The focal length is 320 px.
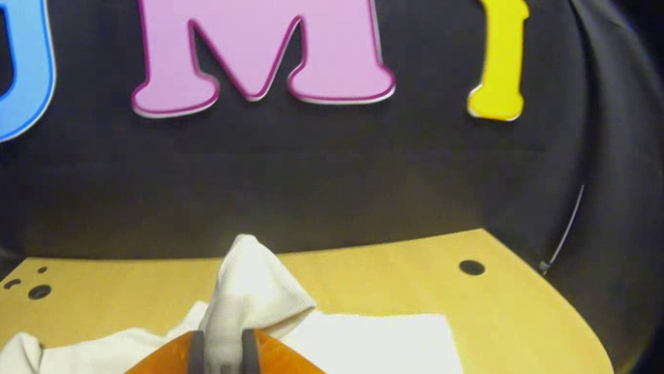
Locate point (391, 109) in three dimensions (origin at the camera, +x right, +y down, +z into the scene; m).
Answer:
(0.099, -0.133, 0.466)

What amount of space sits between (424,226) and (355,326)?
0.322 metres

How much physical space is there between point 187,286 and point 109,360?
0.698ft

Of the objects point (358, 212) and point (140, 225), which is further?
point (358, 212)

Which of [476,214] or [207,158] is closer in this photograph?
[207,158]

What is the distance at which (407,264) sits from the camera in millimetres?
581

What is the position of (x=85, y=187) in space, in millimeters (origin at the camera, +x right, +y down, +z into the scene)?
(-388, -3, 383)

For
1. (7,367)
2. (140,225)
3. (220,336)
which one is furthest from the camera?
(140,225)

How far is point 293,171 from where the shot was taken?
0.485 m

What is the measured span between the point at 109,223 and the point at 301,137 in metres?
0.373

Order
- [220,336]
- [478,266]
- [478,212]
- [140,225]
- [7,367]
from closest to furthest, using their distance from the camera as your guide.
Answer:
[220,336], [7,367], [140,225], [478,266], [478,212]

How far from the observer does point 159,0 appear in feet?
0.930

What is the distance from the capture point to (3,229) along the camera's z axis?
35.0 cm

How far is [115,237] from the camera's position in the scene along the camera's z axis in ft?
1.501

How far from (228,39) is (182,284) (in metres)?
0.456

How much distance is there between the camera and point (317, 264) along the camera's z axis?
0.569 meters

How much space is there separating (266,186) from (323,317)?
24.4 centimetres

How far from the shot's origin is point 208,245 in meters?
0.528

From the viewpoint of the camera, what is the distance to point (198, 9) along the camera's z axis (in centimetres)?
30.9

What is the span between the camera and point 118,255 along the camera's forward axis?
0.482 meters

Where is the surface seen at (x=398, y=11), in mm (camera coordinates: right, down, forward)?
(124, -283, 385)

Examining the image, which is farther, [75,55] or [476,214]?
[476,214]

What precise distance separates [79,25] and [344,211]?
0.542 metres
